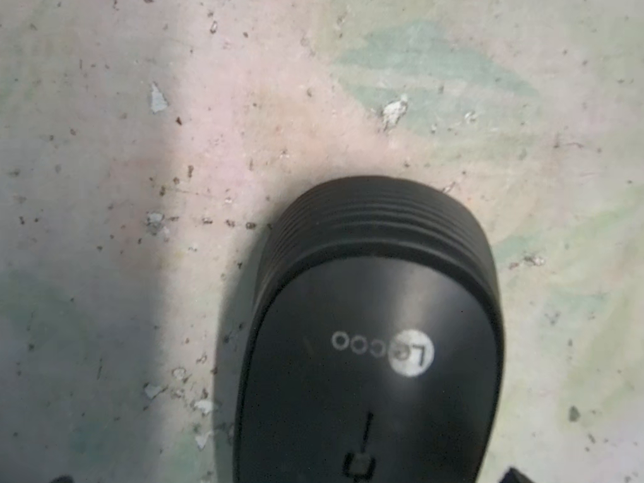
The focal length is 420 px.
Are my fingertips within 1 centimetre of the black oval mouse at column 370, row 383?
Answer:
no
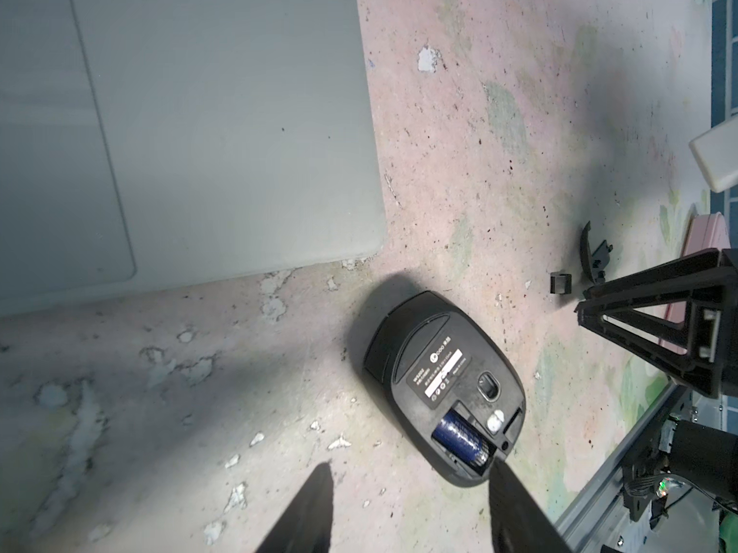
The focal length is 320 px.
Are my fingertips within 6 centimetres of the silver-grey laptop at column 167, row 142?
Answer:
no
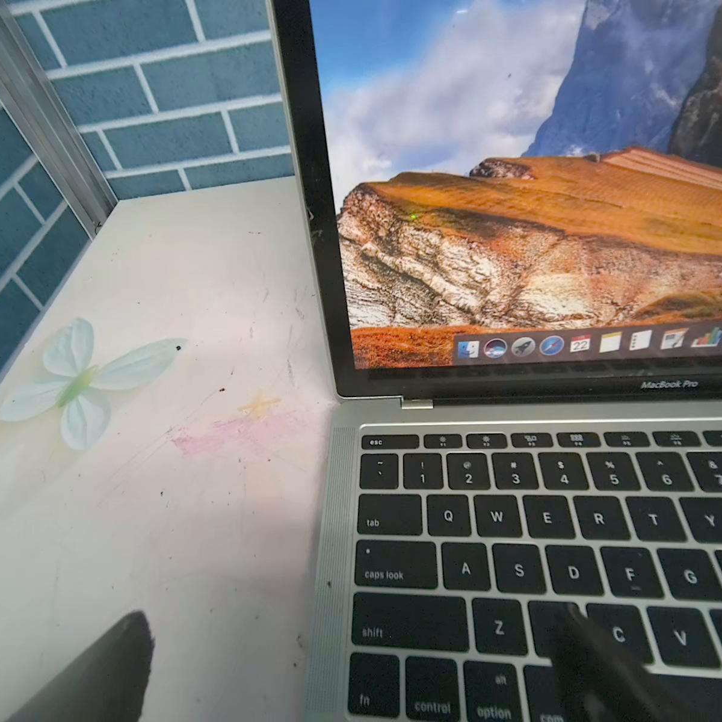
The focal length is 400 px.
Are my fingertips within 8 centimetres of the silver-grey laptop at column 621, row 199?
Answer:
no
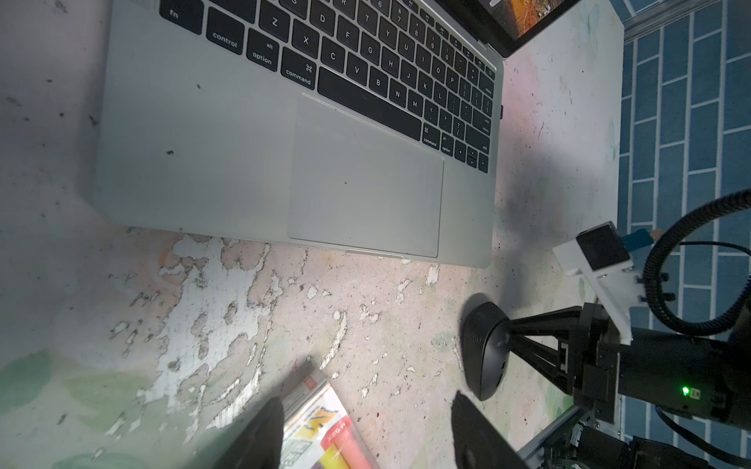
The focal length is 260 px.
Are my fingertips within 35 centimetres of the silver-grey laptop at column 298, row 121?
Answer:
yes
